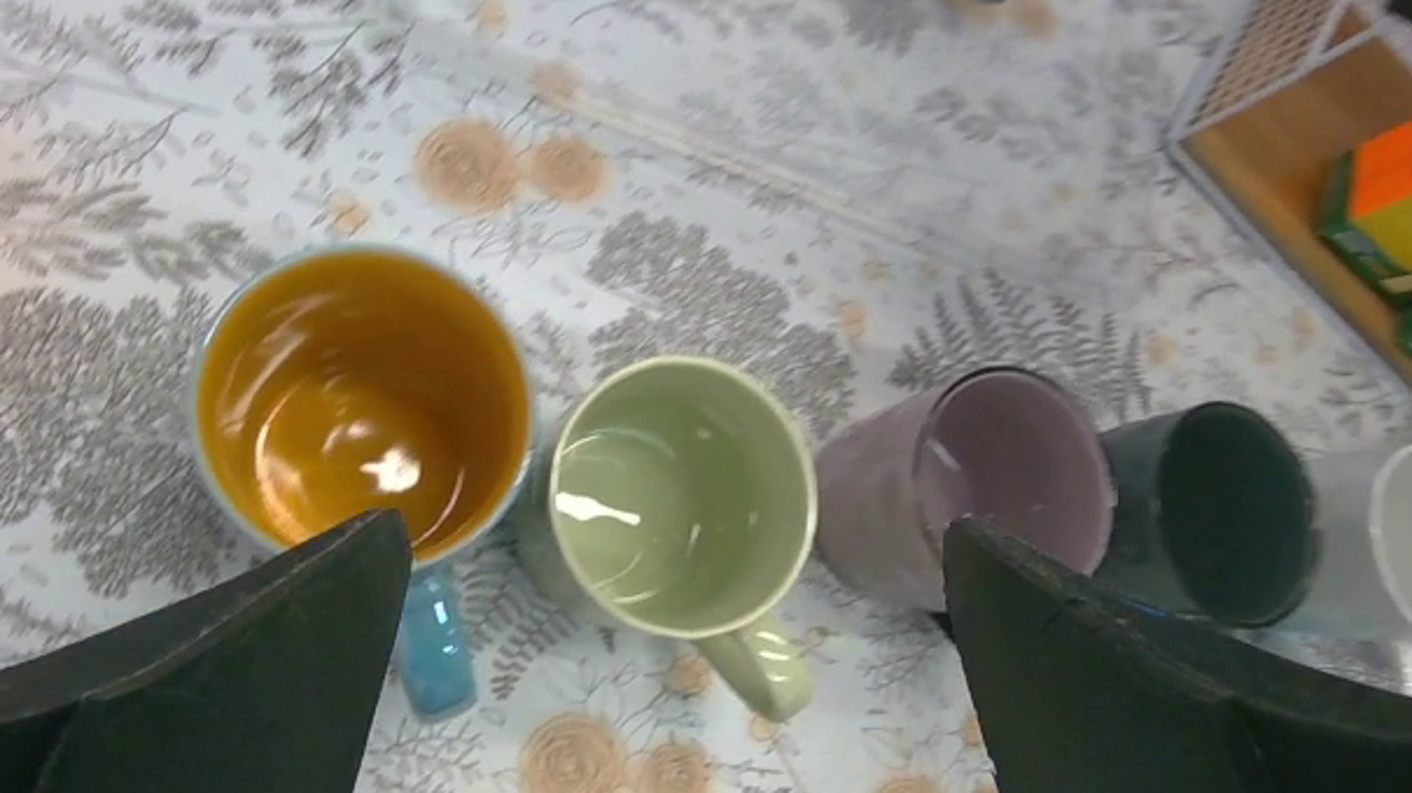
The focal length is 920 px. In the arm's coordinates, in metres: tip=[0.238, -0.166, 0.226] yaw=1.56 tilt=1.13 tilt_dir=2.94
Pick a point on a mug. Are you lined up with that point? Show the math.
Mug: pixel (360, 383)
Going straight down, the gripper lands at: (462, 588)
Offset right in the picture ~ -0.043 m
Offset up in the picture ~ 0.068 m
Picture right, in the arm's axes = (cos(yaw), sin(yaw)) = (cos(1.56), sin(1.56)) = (0.011, 1.000)
Picture up, in the arm's axes = (-sin(yaw), cos(yaw)) = (-1.000, 0.011)
Move = offset right * picture right + offset up * picture up = -0.043 * (0.011, 1.000) + 0.068 * (-1.000, 0.011) = (-0.068, -0.042) m
Target = tip + move = (0.238, -0.166) + (-0.068, -0.042) = (0.170, -0.208) m
Distance to move = sqrt((-0.068)**2 + (-0.042)**2) = 0.080 m
Lined up (within 0.02 m)? 0.080 >= 0.02, so no
